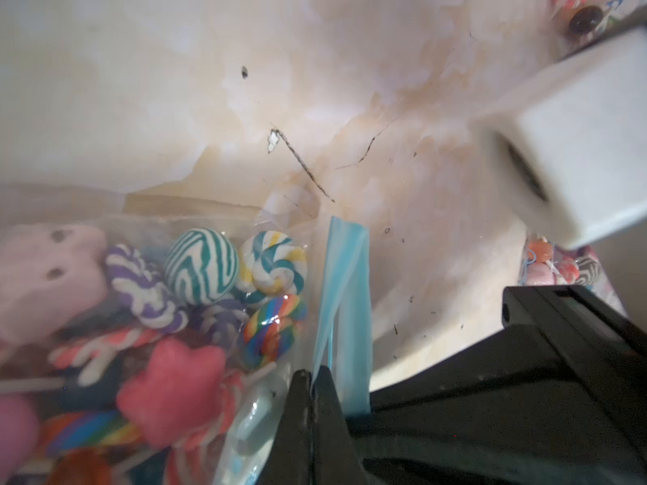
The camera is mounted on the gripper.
Prompt: Compute the depth of the surface at column 402, row 423 in camera coordinates. Answer in a sentence.
Response: The distance from the camera to the surface at column 402, row 423 is 88 millimeters.

Prompt: Kindly provide the distance between the surface at column 386, row 105 and the blue zip strip at column 344, row 294. Answer in a sentence.
Response: A straight line from the surface at column 386, row 105 to the blue zip strip at column 344, row 294 would be 76 millimeters long.

Prompt: Find the depth of the surface at column 242, row 85. Answer in a sentence.
Response: The depth of the surface at column 242, row 85 is 82 millimeters.

